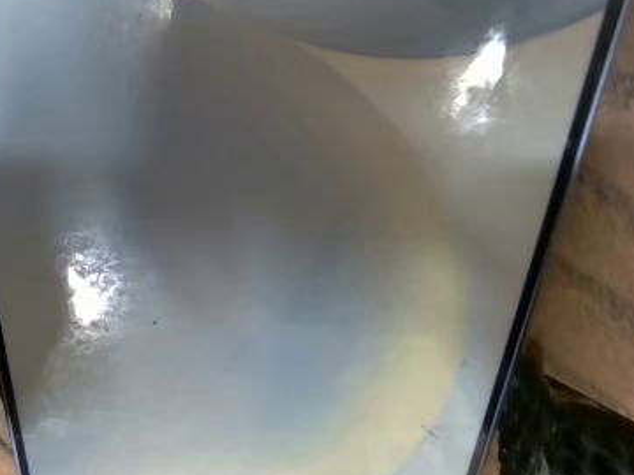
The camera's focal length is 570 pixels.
Prompt: Alignment to the phone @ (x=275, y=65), two components please: lateral and vertical. No need to be exact. Tell me briefly.
Response: 1 centimeter to the right and 6 centimeters up.

Prompt: Checking: how far is the phone from my camera right now? No need to be exact. Tell me briefly.
Response: Estimated at 7 centimeters.

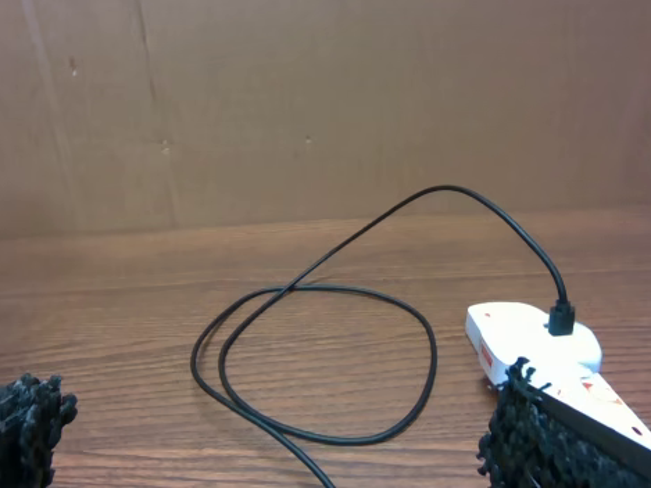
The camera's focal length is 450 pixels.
Prompt: Checking: how far is the connector from my camera right now? No need to be exact. Tell me briefly.
Response: Estimated at 29 centimeters.

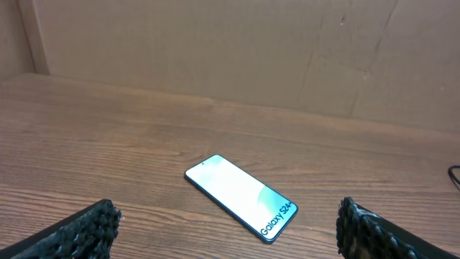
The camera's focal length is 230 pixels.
Prompt: Checking: how far is the phone from my camera right now? No need to be exact. Tell me briefly.
Response: Estimated at 32 centimeters.

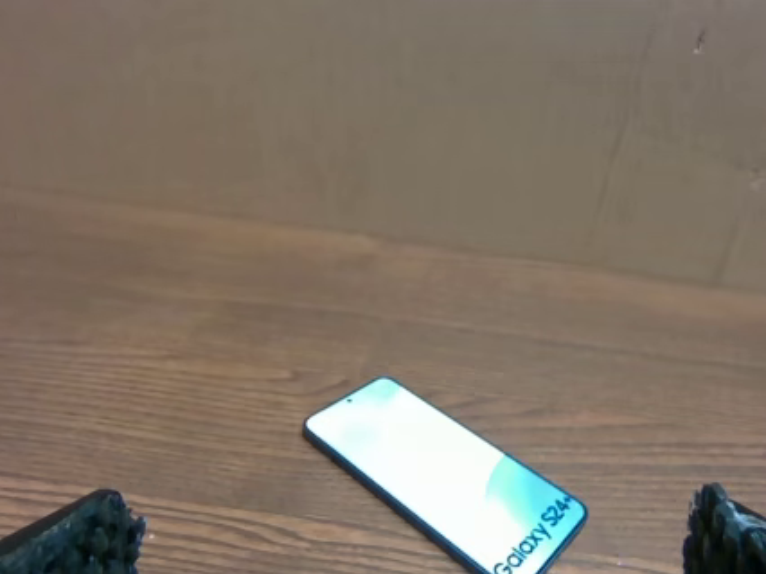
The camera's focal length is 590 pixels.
Prompt: Checking: how far is the phone from my camera right now? No need to be exact. Tell me briefly.
Response: Estimated at 32 centimeters.

